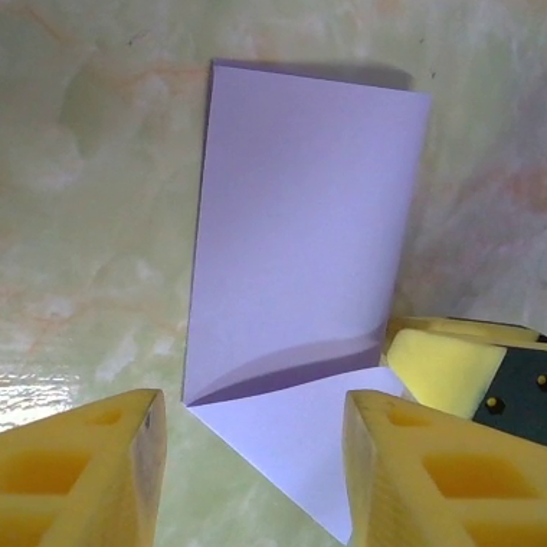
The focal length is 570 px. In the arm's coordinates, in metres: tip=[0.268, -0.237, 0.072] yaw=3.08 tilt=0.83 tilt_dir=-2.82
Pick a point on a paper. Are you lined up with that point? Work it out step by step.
Paper: pixel (310, 161)
Where the gripper would land if it went straight down: (81, 287)
Offset right in the picture ≈ 0.082 m
Offset up in the picture ≈ 0.022 m
Picture right, in the arm's axes = (cos(yaw), sin(yaw)) = (cos(3.08), sin(3.08)) = (-0.998, 0.062)
Picture up, in the arm's axes = (-sin(yaw), cos(yaw)) = (-0.062, -0.998)
Move = offset right × picture right + offset up × picture up = 0.082 × (-0.998, 0.062) + 0.022 × (-0.062, -0.998) = (-0.083, -0.017) m
Goal = tip + move = (0.268, -0.237) + (-0.083, -0.017) = (0.185, -0.254) m
Distance to move = √((-0.083)² + (-0.017)²) = 0.085 m
Lined up (within 0.02 m)? 0.085 ≥ 0.02, so no
